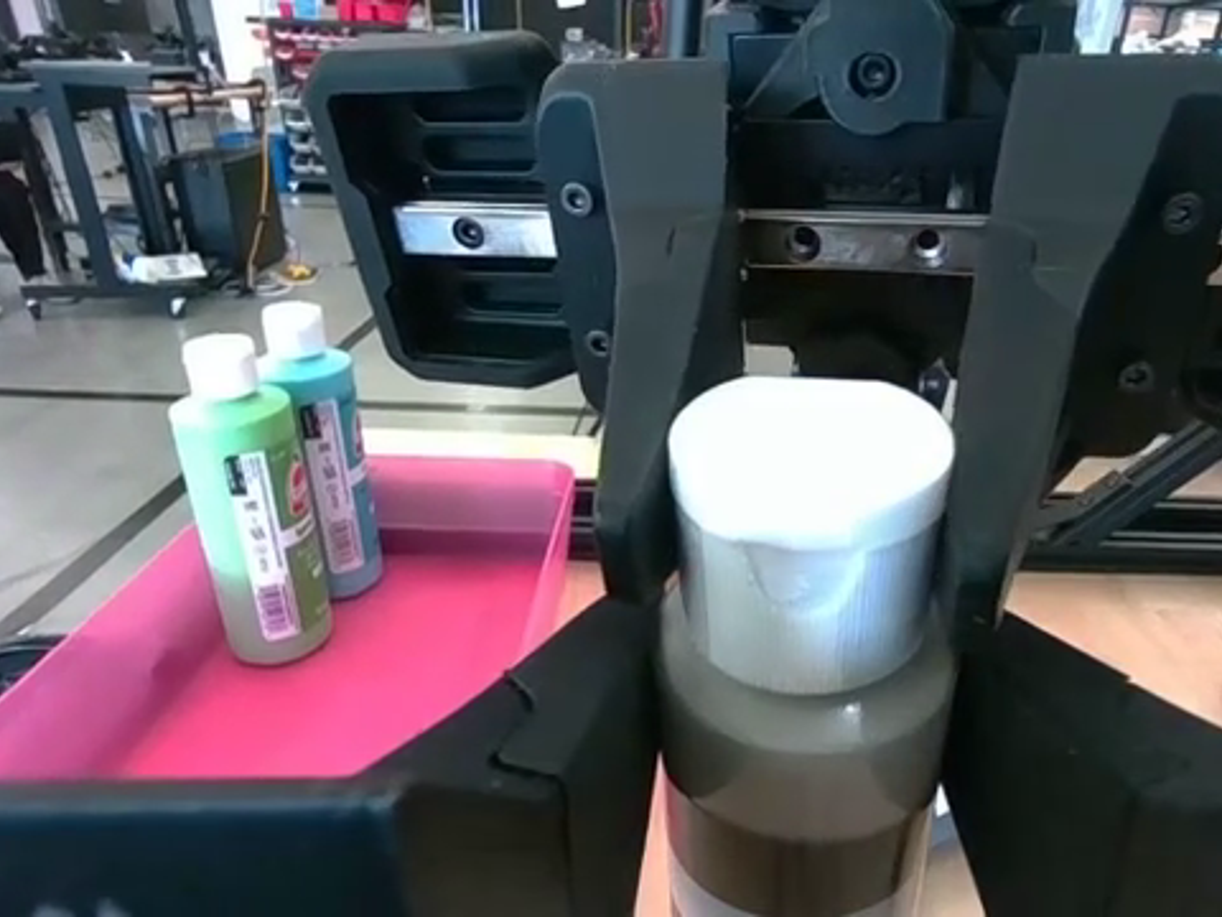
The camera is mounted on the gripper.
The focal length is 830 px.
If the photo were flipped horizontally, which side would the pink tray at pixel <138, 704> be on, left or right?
right
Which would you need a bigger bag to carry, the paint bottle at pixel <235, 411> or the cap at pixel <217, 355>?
the paint bottle
